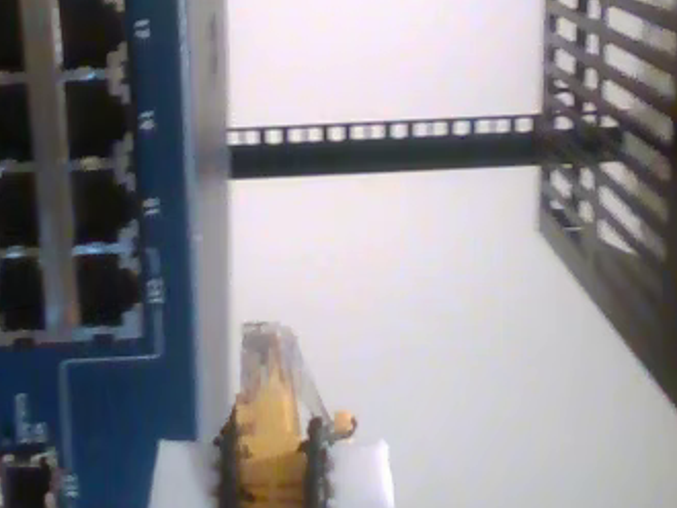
What depth does the camera see point (390,72) at? I need it in millimetres.
=> Roughly 3477 millimetres
Give me the depth of point (163,394). I need it in millimetres.
=> Roughly 210 millimetres
Does point (536,445) appear closer to the camera than point (583,148) in this picture? Yes or no?
=> No
